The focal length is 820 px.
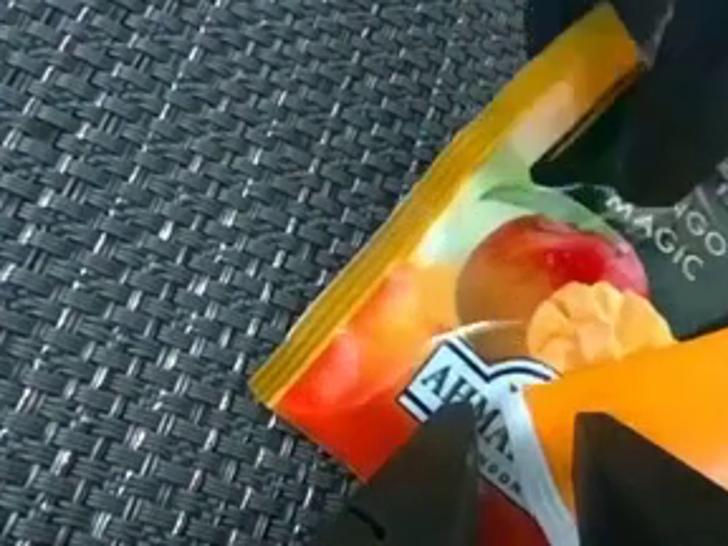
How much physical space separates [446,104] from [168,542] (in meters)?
0.08

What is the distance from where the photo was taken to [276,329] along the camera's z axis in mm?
110

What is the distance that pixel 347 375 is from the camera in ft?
0.35

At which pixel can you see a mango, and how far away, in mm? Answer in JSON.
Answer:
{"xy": [504, 307], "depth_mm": 111}

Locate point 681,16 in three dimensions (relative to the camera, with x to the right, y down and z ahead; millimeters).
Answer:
(39, -32, 98)

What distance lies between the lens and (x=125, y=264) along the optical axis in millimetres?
106

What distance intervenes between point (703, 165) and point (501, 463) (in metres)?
0.05

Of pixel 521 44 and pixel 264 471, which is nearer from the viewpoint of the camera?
pixel 264 471

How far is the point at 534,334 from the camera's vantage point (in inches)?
4.37

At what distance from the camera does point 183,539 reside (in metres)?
0.10

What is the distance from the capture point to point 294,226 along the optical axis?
0.12m

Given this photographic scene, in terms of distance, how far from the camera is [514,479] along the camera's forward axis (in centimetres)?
10.5

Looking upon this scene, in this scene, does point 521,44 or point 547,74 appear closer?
point 547,74

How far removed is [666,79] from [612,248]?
26 mm

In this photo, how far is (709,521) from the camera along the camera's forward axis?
70 mm

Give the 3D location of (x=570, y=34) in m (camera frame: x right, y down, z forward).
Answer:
(0.030, -0.035, 0.118)

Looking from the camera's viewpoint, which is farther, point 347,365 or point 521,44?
point 521,44
